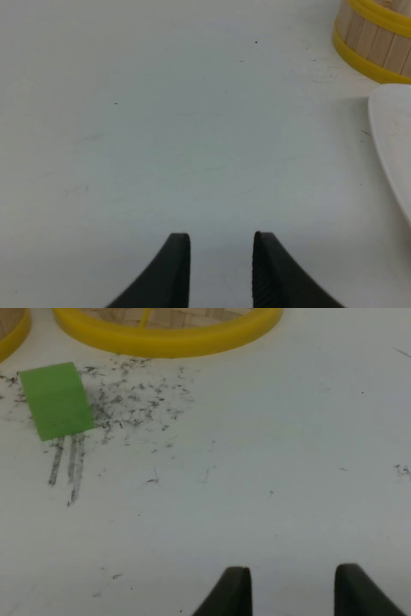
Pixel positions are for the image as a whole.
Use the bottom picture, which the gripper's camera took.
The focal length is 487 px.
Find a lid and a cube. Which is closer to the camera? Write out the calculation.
Lid: at (165, 310), depth ≈ 41.5 cm
Cube: at (56, 401), depth ≈ 31.2 cm
Depths: 31.2 < 41.5
Closer: cube
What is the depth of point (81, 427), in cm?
33.0
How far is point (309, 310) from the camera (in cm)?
48.3
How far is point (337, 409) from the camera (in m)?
0.365
